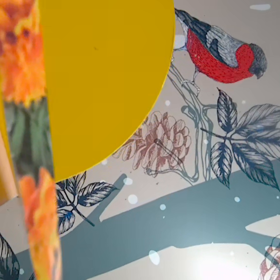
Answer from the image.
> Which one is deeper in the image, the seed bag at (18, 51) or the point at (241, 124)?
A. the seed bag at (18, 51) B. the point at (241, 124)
B. the point at (241, 124)
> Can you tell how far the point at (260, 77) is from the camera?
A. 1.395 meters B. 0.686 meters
B. 0.686 meters
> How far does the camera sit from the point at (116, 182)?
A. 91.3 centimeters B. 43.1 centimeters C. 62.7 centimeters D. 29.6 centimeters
C. 62.7 centimeters
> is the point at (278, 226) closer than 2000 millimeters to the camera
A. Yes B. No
A. Yes
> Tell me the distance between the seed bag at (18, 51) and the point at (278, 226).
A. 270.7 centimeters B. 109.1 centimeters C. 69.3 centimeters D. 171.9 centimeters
C. 69.3 centimeters
